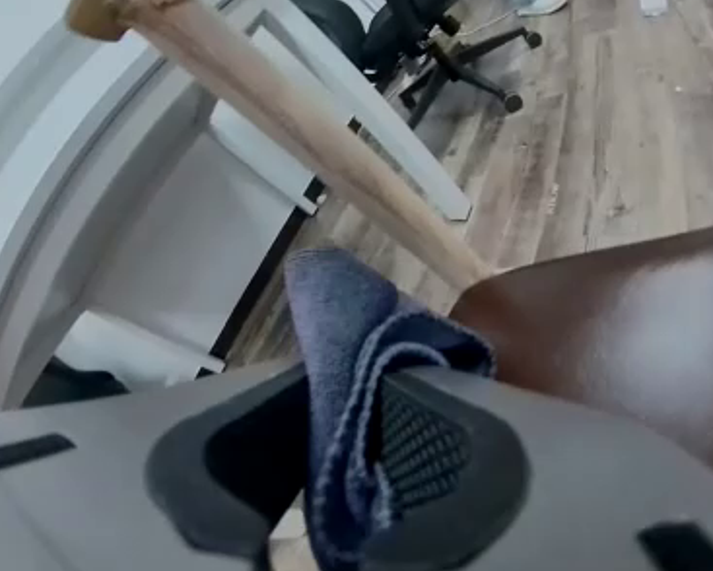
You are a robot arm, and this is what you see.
Query: closer one? the dark blue cloth at [350, 381] / the spot at pixel [543, 369]
[A] the spot at pixel [543, 369] [B] the dark blue cloth at [350, 381]
Result: B
Query: Farther one, the spot at pixel [177, 253] or the spot at pixel [521, 92]?
[A] the spot at pixel [521, 92] [B] the spot at pixel [177, 253]
Result: B
Query: Depth of the spot at pixel [212, 432] from the viewer?
[A] 3 centimeters [B] 5 centimeters [C] 14 centimeters [D] 8 centimeters
Result: B
Query: In this picture, how far from the camera is the spot at pixel [199, 352]?
[A] 86 centimeters [B] 204 centimeters [C] 56 centimeters [D] 132 centimeters
Result: D
Query: Camera-to-spot at pixel [597, 311] range?
[A] 29 centimeters [B] 19 centimeters [C] 13 centimeters [D] 44 centimeters
Result: C
